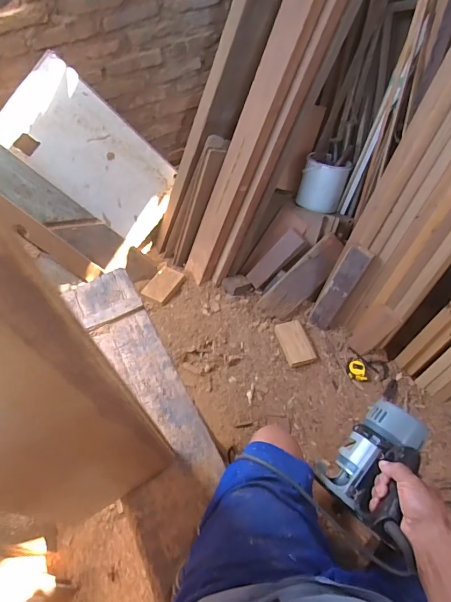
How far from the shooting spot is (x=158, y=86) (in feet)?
4.776

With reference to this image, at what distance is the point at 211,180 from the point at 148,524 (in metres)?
1.160

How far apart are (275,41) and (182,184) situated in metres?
0.594

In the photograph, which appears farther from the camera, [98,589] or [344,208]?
[344,208]

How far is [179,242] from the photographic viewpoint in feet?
5.384

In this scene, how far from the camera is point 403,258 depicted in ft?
3.939

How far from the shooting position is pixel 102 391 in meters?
0.420

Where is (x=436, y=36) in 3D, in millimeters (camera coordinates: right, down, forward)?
(575, -719, 1060)

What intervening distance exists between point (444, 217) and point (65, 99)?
1.228 meters

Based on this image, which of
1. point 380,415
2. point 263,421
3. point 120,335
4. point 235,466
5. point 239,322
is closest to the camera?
point 235,466

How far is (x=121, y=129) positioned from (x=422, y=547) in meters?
1.456

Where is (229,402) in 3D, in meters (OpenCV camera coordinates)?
(0.014, 0.354, 1.361)

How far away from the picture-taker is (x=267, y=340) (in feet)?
4.865

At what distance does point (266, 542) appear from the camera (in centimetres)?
51.5

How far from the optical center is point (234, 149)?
134.9 cm

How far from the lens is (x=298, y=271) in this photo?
4.824 ft

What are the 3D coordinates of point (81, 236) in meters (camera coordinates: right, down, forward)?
(-0.519, -0.231, 1.401)

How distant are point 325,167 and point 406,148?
381 millimetres

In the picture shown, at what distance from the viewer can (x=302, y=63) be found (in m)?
1.153

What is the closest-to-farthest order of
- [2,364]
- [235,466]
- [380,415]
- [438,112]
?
[2,364] → [235,466] → [380,415] → [438,112]

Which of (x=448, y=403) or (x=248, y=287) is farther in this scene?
(x=248, y=287)

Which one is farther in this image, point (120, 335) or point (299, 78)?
point (299, 78)

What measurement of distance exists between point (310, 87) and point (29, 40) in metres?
0.862
